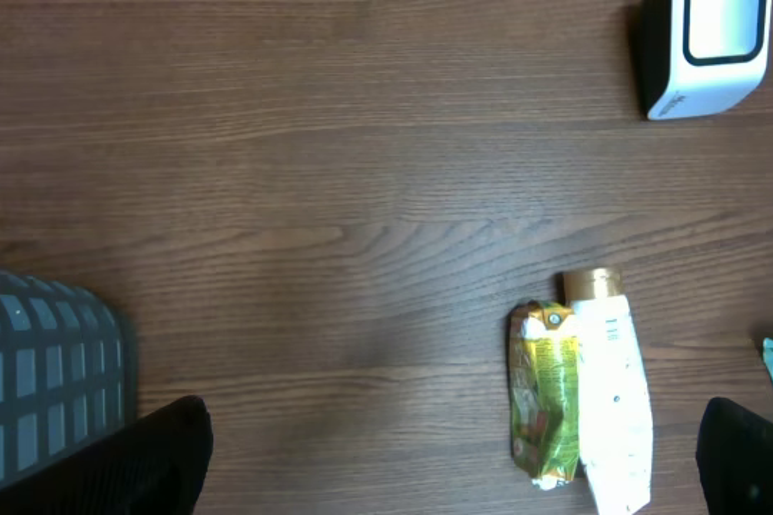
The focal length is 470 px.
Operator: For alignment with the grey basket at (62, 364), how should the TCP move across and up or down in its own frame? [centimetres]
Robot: Move the gripper 23.5 cm to the left and 10.9 cm down.
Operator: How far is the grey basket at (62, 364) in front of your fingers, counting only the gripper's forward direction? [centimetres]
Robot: Close to 15.2 cm.
